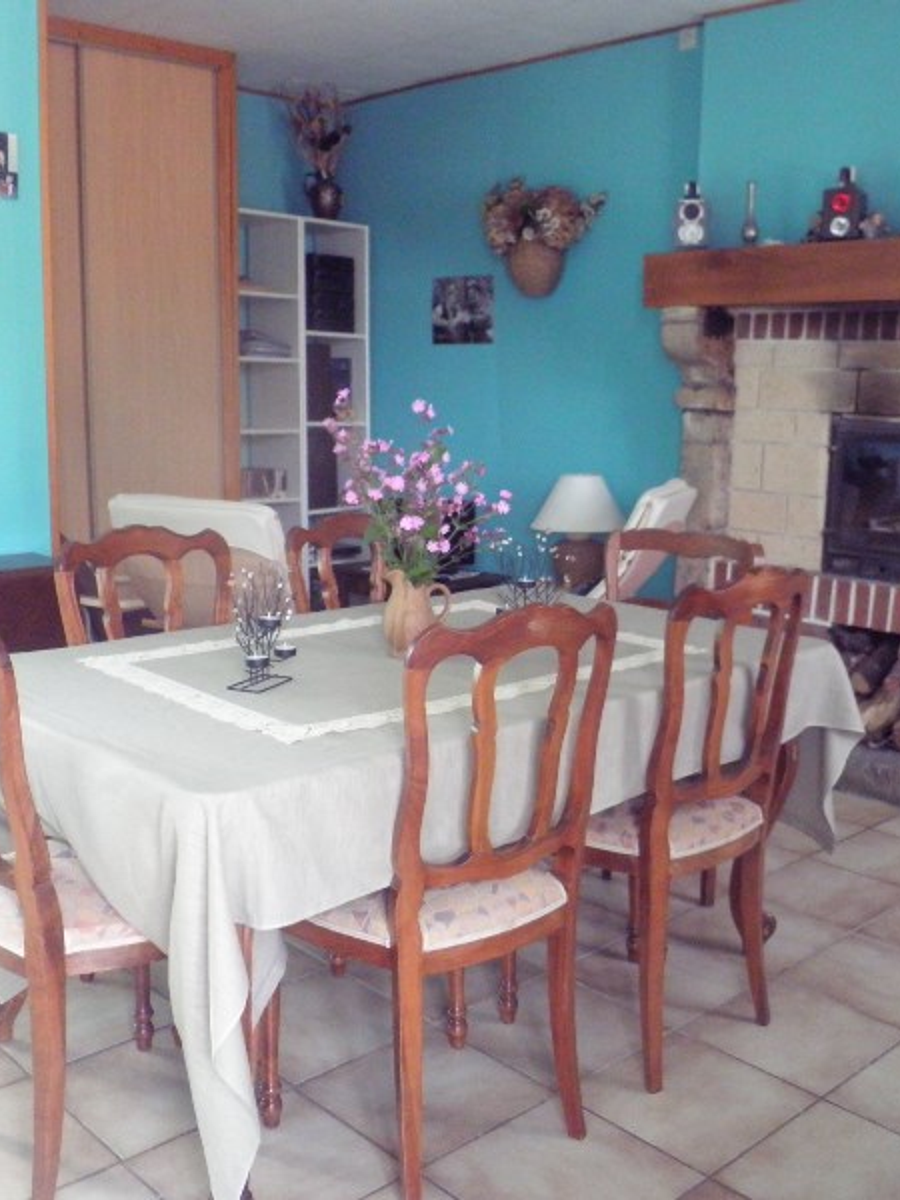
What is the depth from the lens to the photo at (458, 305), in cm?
545.3
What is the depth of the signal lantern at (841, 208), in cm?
388.0
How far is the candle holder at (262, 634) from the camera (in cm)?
220.8
